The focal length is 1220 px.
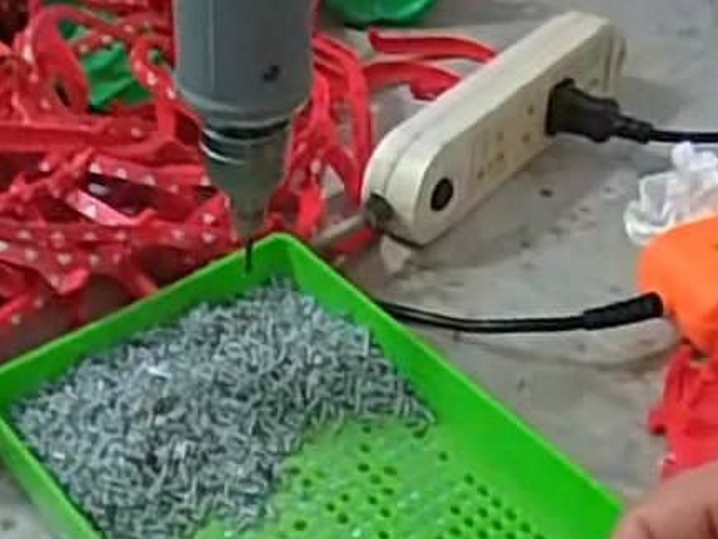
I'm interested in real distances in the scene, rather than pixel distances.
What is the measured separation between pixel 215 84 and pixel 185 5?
0.020m

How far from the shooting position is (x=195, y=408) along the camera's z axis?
450mm

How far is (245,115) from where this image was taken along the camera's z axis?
29.5cm

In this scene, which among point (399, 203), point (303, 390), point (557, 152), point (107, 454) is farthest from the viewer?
point (557, 152)

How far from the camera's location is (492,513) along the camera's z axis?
439 millimetres

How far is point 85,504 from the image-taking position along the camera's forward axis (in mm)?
415

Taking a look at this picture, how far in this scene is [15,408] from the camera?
0.454 metres

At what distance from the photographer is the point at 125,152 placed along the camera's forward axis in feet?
1.737

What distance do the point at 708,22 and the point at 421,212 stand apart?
278 millimetres

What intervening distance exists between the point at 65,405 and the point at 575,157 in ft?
0.987

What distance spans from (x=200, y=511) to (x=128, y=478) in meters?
0.028

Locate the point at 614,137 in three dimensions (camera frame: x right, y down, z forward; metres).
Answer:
(0.126, -0.066, 0.611)

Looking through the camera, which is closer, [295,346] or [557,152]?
[295,346]

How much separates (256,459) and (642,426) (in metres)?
0.153

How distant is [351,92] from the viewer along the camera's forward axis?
0.624m

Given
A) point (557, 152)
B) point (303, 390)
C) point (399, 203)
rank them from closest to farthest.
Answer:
1. point (303, 390)
2. point (399, 203)
3. point (557, 152)

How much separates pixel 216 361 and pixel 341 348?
5.0 cm

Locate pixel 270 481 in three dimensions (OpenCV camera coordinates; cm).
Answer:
(-3.2, 7.7, 44.3)

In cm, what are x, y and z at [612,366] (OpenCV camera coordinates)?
(10.5, 4.0, 51.5)

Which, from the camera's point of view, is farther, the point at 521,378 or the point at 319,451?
the point at 521,378

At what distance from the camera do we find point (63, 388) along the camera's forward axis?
1.517ft

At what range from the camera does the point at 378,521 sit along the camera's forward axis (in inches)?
17.05

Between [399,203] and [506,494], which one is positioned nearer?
[506,494]
